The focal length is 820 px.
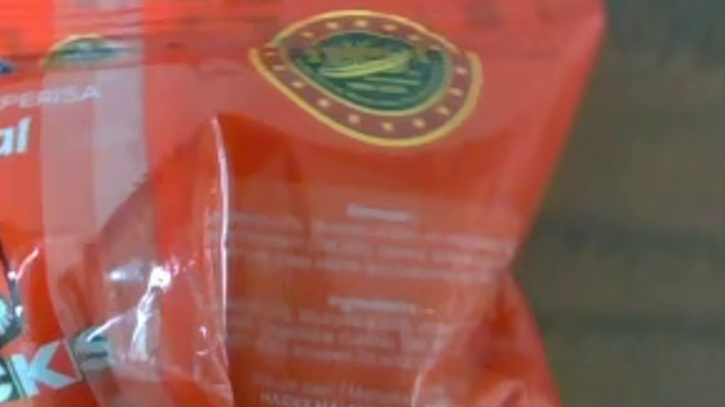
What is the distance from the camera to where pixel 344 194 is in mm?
115

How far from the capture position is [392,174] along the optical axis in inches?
4.65

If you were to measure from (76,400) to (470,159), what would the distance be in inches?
2.54

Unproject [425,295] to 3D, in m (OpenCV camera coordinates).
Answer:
(0.008, 0.013, 0.117)

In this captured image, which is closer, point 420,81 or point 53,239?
point 53,239

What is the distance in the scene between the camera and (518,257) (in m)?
0.136

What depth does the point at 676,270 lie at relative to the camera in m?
0.140

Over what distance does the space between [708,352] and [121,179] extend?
0.095 metres

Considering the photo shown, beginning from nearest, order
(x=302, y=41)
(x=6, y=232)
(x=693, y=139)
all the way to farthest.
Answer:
1. (x=6, y=232)
2. (x=302, y=41)
3. (x=693, y=139)

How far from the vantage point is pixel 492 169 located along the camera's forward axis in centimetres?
12.4

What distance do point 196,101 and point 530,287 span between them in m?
0.061

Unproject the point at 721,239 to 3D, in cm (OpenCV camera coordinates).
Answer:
(5.5, 0.6, 14.1)

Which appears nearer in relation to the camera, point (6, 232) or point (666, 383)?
point (6, 232)

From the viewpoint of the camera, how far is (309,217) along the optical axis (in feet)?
0.369

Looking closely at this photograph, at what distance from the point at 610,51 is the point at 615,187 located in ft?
0.073

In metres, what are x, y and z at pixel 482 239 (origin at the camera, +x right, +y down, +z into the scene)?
(0.016, 0.005, 0.121)

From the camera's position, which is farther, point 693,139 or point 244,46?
point 693,139

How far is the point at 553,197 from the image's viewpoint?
0.454ft

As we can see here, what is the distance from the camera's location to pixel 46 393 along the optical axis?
9.7 cm

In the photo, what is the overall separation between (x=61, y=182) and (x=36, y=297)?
16mm

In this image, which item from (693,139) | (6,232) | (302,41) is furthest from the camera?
(693,139)

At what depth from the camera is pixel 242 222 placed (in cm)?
10.8
